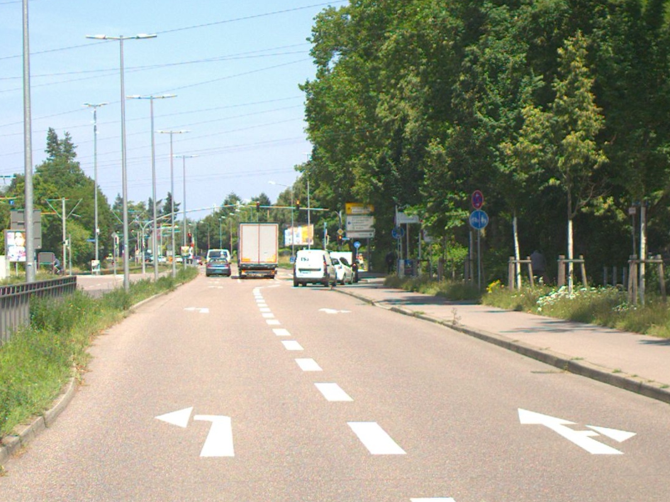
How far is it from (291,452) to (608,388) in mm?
8629

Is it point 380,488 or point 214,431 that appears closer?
point 380,488

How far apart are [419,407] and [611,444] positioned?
4.34m

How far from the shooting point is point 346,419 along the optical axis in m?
19.6

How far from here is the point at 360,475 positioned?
1463cm

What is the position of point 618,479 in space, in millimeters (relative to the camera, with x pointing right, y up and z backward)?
(1890, -1518, -14462)

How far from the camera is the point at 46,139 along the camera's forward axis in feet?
135

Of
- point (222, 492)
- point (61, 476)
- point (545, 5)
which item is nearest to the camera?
point (222, 492)

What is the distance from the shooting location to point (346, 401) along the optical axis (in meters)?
22.0

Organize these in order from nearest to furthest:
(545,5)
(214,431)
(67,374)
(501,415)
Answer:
(214,431) < (501,415) < (67,374) < (545,5)

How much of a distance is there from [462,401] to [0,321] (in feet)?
22.9

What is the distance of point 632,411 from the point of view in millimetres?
21091

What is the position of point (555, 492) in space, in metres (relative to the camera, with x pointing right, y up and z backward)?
(1.40, -1.52, -13.77)

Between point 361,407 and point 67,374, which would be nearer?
point 361,407

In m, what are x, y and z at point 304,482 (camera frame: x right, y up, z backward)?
(-0.20, -1.52, -14.21)

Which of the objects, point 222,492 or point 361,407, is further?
point 361,407

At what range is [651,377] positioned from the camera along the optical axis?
968 inches

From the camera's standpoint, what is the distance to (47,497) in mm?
13211

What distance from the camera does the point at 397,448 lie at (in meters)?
16.7

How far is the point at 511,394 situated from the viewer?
2316 centimetres

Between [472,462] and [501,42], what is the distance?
58.7 meters

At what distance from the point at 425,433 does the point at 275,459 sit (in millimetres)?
2578

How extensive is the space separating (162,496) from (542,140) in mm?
37195
